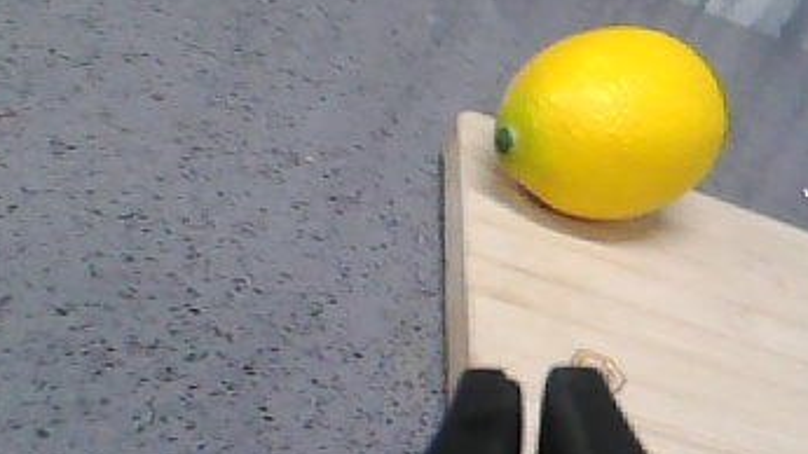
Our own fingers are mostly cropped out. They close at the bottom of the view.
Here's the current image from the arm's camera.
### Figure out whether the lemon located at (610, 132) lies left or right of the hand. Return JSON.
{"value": "right"}

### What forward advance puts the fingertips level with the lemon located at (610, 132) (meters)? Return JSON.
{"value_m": 0.247}

